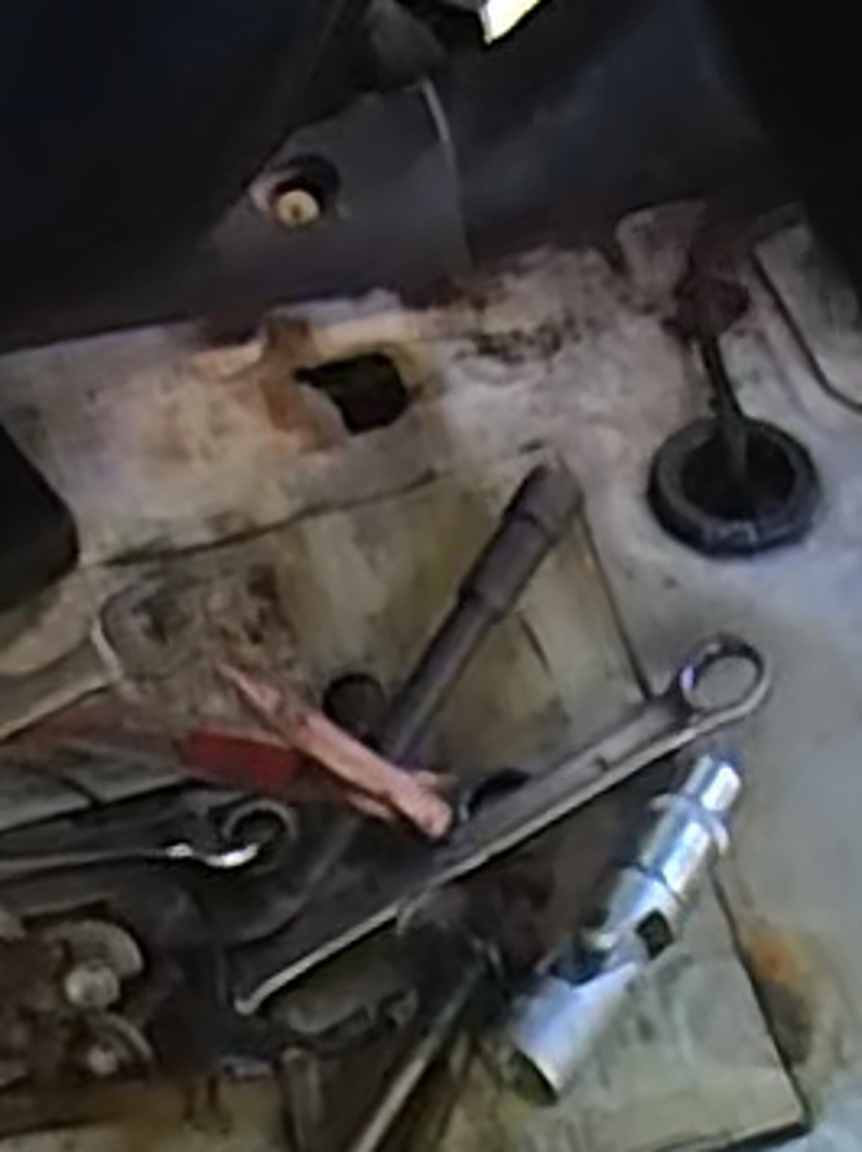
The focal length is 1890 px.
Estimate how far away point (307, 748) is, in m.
0.45
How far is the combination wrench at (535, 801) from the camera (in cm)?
45.8
